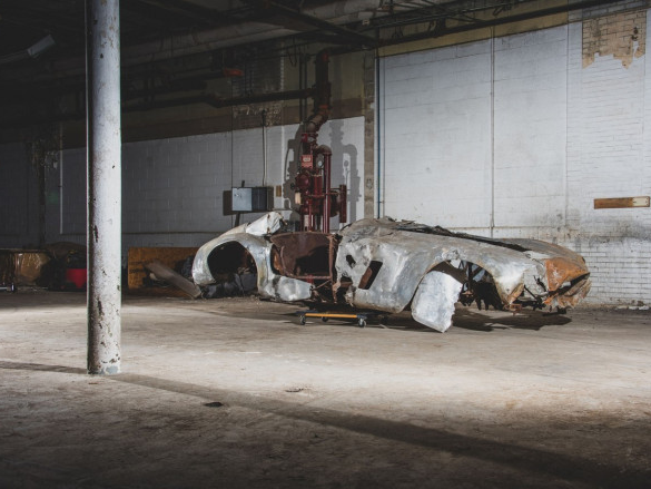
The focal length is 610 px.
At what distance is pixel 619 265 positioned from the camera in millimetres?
9283

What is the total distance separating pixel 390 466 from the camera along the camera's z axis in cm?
260

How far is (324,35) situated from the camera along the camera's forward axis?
39.2 ft

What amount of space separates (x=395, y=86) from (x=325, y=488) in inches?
389

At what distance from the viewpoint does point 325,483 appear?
240cm

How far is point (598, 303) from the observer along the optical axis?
948 centimetres

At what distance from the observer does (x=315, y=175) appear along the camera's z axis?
449 inches

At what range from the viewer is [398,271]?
22.0 ft

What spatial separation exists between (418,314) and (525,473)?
4026 mm

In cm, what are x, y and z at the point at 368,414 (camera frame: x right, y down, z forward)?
(24, 94, 340)

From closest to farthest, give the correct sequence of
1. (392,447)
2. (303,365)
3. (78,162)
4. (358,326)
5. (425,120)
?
(392,447) < (303,365) < (358,326) < (425,120) < (78,162)

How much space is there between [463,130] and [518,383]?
714 centimetres

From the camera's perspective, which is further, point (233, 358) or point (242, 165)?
point (242, 165)

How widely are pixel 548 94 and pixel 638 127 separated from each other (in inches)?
58.4

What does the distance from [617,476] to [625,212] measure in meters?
7.71

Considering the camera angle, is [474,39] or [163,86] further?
[163,86]

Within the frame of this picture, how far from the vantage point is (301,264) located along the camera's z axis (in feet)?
26.1

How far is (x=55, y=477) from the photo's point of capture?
8.09ft

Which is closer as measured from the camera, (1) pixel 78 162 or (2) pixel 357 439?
(2) pixel 357 439

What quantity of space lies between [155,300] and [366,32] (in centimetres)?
639

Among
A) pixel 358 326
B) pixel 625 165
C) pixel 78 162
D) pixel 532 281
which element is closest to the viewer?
pixel 532 281

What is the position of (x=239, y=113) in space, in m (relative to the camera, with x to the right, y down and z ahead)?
(-1.87, -2.87, 13.43)

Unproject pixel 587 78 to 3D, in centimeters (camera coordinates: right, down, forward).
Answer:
(411, -261, 958)
